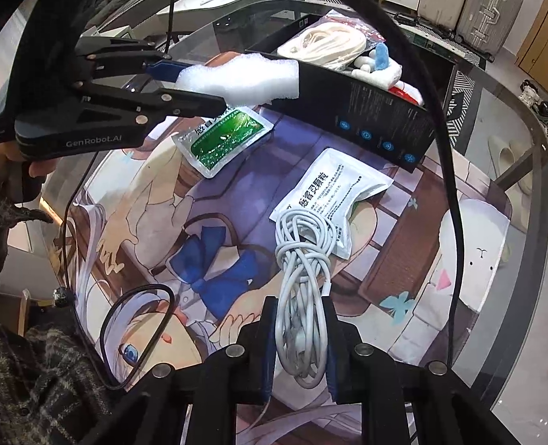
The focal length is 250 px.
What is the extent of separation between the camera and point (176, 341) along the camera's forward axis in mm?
172

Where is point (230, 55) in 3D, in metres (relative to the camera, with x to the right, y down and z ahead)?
(-0.071, -0.252, 0.301)

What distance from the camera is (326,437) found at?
0.129 metres

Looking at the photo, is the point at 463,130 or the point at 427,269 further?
the point at 463,130

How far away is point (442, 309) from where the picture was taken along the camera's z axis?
0.151 metres

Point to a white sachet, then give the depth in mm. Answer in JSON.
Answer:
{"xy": [334, 191], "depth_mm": 189}

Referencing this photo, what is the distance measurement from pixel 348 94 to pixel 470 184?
5.98 inches

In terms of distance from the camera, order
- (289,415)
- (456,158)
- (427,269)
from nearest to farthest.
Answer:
(289,415), (427,269), (456,158)

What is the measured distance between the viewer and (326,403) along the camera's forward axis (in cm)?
14.1

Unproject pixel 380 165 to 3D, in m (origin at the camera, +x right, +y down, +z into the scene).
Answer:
(0.095, -0.053, 0.202)

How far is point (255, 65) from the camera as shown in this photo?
0.148 m

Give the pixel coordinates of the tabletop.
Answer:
[524, 191]

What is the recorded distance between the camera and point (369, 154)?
8.17 inches

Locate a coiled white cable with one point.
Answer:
[301,271]

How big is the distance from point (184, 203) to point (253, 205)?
67 millimetres

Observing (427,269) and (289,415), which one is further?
(427,269)

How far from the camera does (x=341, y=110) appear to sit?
0.185 metres

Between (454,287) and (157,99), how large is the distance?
0.255 meters

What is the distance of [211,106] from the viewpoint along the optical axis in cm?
15.5

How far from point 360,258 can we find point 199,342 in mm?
143
